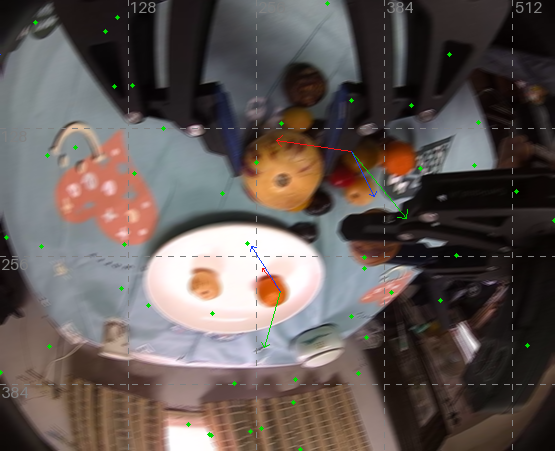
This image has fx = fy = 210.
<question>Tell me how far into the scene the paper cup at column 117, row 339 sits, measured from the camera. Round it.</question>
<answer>28cm</answer>
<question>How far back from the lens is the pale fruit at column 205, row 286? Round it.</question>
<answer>26cm</answer>
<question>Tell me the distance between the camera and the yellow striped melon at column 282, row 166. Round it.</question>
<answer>10cm</answer>
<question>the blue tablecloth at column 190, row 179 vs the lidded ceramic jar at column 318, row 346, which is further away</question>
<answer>The lidded ceramic jar</answer>
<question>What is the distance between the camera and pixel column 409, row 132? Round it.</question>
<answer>22cm</answer>
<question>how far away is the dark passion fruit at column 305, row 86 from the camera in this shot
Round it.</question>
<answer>16cm</answer>
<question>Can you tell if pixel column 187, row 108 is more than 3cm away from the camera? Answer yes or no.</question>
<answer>Yes</answer>
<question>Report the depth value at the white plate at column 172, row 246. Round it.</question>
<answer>21cm</answer>
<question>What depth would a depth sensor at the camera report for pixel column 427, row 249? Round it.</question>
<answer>13cm</answer>
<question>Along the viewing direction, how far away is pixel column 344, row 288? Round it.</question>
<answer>41cm</answer>
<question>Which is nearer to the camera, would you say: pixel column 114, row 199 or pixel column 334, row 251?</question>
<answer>Pixel column 114, row 199</answer>
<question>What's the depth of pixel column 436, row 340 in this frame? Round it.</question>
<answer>154cm</answer>
